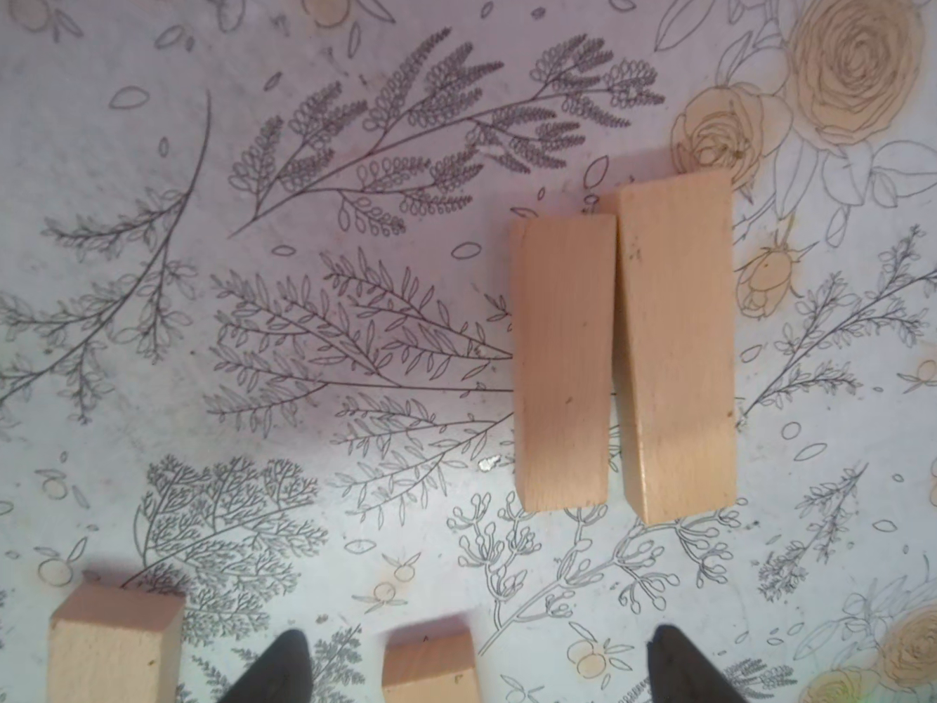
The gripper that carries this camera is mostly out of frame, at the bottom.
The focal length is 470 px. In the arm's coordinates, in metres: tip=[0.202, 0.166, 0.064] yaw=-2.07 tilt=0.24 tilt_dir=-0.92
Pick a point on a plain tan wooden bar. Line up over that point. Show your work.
Plain tan wooden bar: at (114, 628)
Going straight down, the gripper lands at: (462, 512)
Error right in the image ≈ -0.100 m
Error up in the image ≈ -0.021 m
Image right, in the arm's axes = (cos(yaw), sin(yaw)) = (cos(-2.07), sin(-2.07)) = (-0.479, -0.878)
Image up, in the arm's axes = (-sin(yaw), cos(yaw)) = (0.878, -0.479)
Move = error right × image right + error up × image up = -0.100 × (-0.479, -0.878) + (-0.021) × (0.878, -0.479) = (0.029, 0.098) m
New position = tip + move = (0.202, 0.166) + (0.029, 0.098) = (0.231, 0.264) m
Distance to move = √(0.029² + 0.098²) = 0.102 m
Already lined up (within 0.02 m)? 0.102 ≥ 0.02, so no
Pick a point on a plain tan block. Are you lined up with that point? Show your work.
Plain tan block: at (563, 251)
Going straight down, the gripper lands at: (462, 512)
Error right in the image ≈ 0.024 m
Error up in the image ≈ 0.076 m
Image right, in the arm's axes = (cos(yaw), sin(yaw)) = (cos(-2.07), sin(-2.07)) = (-0.479, -0.878)
Image up, in the arm's axes = (-sin(yaw), cos(yaw)) = (0.878, -0.479)
Move = error right × image right + error up × image up = 0.024 × (-0.479, -0.878) + 0.076 × (0.878, -0.479) = (0.055, -0.057) m
New position = tip + move = (0.202, 0.166) + (0.055, -0.057) = (0.257, 0.109) m
Distance to move = √(0.055² + (-0.057)²) = 0.079 m
Lined up (within 0.02 m)? 0.079 ≥ 0.02, so no
